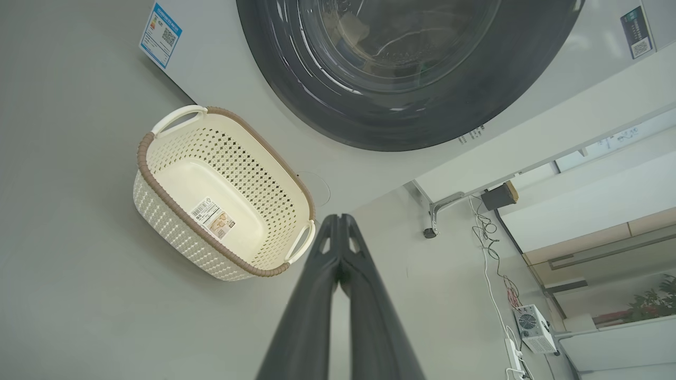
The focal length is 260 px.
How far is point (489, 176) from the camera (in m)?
1.23
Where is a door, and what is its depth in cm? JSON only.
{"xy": [317, 106], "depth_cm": 46.6}
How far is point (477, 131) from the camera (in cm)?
45.0
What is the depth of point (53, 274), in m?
0.32
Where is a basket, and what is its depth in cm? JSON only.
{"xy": [237, 163], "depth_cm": 54.1}
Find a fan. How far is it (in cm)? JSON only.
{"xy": [527, 321], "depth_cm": 201.2}
